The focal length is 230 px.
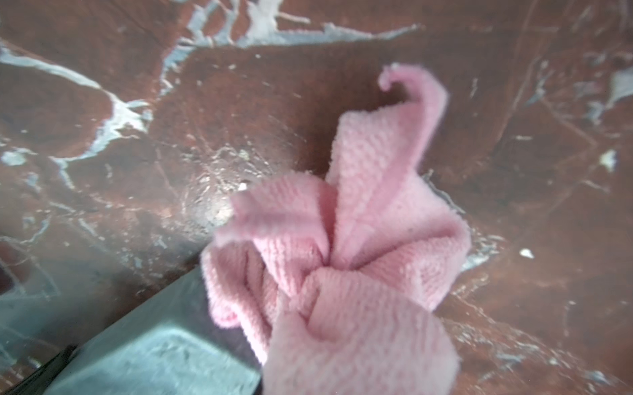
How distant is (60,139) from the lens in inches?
3.96

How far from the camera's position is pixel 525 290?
10.6 centimetres

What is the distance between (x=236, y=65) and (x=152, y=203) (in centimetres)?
7.6

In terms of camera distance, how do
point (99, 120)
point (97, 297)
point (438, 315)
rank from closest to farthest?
point (99, 120) → point (438, 315) → point (97, 297)

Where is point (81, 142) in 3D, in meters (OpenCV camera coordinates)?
(-0.108, -0.024, 0.100)

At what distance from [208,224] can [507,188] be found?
0.129 m

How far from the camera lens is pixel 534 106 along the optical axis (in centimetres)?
7.7

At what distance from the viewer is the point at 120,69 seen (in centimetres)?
8.5

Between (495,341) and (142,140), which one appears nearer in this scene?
(142,140)

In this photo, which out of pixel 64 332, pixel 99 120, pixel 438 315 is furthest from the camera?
pixel 64 332

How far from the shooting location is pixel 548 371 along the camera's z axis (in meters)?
0.125

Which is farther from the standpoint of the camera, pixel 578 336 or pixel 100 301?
pixel 100 301

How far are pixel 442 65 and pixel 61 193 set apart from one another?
182 mm

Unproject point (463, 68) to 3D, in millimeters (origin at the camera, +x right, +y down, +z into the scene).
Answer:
(48, -39, 74)

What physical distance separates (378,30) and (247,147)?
61 millimetres

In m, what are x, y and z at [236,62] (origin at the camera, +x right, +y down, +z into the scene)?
(-0.029, -0.046, 0.080)

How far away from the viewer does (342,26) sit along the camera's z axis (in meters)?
0.073

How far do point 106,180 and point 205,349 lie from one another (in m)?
0.088

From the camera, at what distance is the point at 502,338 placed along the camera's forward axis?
0.119 meters

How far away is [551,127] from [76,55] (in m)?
0.177

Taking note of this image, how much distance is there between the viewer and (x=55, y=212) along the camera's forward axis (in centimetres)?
11.8

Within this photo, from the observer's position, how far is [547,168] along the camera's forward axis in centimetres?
8.4

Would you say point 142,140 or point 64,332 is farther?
point 64,332
